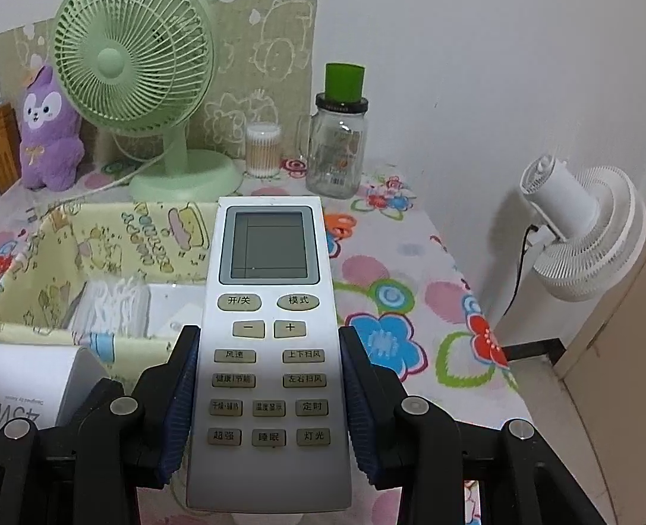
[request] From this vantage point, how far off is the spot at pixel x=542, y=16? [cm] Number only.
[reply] 49.8
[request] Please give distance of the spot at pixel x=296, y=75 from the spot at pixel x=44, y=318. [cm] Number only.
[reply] 50.5
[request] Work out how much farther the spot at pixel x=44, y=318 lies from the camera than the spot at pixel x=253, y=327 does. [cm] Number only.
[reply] 12.6
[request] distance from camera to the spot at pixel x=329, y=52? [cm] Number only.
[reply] 52.5
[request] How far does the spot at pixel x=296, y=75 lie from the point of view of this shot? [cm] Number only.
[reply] 54.2
